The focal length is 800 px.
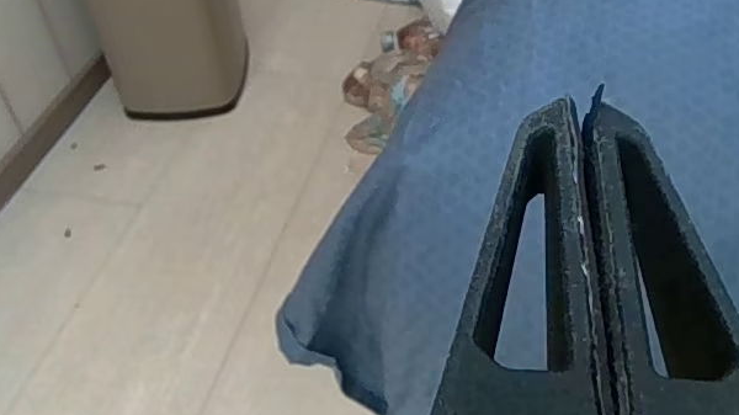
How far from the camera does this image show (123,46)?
4.129ft

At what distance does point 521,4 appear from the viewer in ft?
1.165

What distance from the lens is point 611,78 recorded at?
320 millimetres

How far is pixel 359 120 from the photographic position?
1308 millimetres

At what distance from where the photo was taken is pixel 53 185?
1304mm

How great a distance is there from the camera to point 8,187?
1.273 m

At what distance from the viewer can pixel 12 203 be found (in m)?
1.294

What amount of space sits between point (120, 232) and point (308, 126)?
318 mm

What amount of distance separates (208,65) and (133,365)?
46.1 centimetres

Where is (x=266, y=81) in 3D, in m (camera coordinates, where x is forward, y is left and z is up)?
(1.384, 0.166, 0.213)

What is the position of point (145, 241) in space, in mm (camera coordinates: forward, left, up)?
(1221, 311, -47)

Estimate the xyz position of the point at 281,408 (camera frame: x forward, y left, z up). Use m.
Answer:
(1.040, 0.102, -0.248)

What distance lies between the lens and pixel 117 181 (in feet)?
4.239

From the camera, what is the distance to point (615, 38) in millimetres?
331
